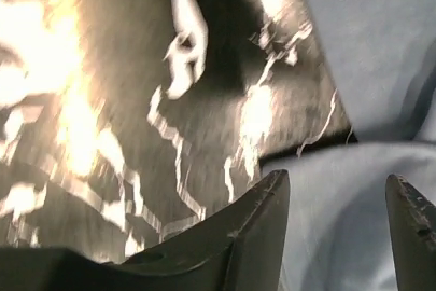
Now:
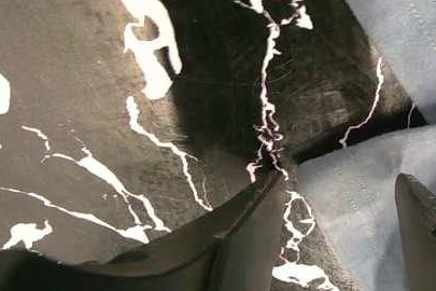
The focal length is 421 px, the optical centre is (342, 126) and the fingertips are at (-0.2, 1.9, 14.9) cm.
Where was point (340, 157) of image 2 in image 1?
[298, 164]
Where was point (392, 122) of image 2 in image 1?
[335, 141]
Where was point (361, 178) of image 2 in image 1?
[308, 183]
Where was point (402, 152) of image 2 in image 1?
[341, 163]
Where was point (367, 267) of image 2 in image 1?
[297, 271]
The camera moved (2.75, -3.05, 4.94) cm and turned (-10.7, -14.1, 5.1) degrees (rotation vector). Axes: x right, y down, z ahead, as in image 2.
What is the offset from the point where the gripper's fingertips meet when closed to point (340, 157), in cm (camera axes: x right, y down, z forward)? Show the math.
Match in image 1: (298, 164)
Lens distortion: small
Corrected for the turn = (298, 164) rotated by (10.7, 14.1, -5.1) degrees = (402, 84)
Disparity in y = 84 − 157 = -73 px
Pixels from centre = 84 − 126 = -42 px
Depth = (focal length × move down − pixels from centre × move ahead) ÷ disparity = (421 × (-3.05) − (-42) × 4.94) ÷ (-73) = (-1284.05 − (-207.48)) ÷ (-73) = -1076.57 ÷ (-73) = 14.7 cm
Right of the camera = (x − centre x) × depth ÷ focal length = (340 − 342) × 14.7 ÷ 421 = -0.1 cm
Down from the camera = (y − centre y) × depth ÷ focal length = (157 − 126) × 14.7 ÷ 421 = 1.1 cm
From the fingertips = (right, down, depth) − fingertips = (-0.1, 1.1, 14.7) − (-0.2, 1.9, 14.9) = (0.1, -0.8, -0.2) cm
Between the fingers? yes
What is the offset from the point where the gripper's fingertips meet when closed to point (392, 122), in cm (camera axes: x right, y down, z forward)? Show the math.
Match in image 1: (335, 141)
Lens distortion: small
Corrected for the turn = (335, 141) rotated by (10.7, 14.1, -5.1) degrees = (439, 57)
Disparity in y = 57 − 122 = -65 px
Pixels from centre = 57 − 126 = -69 px
Depth = (focal length × move down − pixels from centre × move ahead) ÷ disparity = (421 × (-3.05) − (-69) × 4.94) ÷ (-65) = (-1284.05 − (-340.86)) ÷ (-65) = -943.19 ÷ (-65) = 14.5 cm
Right of the camera = (x − centre x) × depth ÷ focal length = (392 − 342) × 14.5 ÷ 421 = 1.7 cm
Down from the camera = (y − centre y) × depth ÷ focal length = (122 − 126) × 14.5 ÷ 421 = -0.1 cm
From the fingertips = (right, down, depth) − fingertips = (1.7, -0.1, 14.5) − (-0.2, 1.9, 14.9) = (1.9, -2.0, -0.4) cm
Between the fingers? maybe
